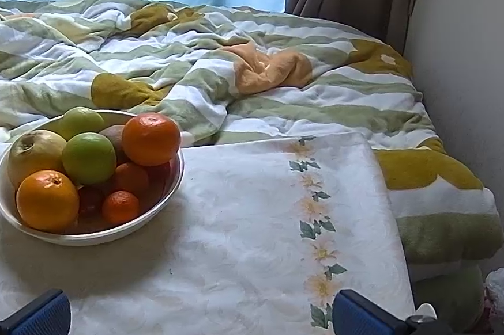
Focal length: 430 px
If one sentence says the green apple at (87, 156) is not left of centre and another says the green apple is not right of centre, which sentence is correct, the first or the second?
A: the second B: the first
A
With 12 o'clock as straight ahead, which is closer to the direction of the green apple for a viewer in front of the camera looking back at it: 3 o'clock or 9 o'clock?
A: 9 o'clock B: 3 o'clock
B
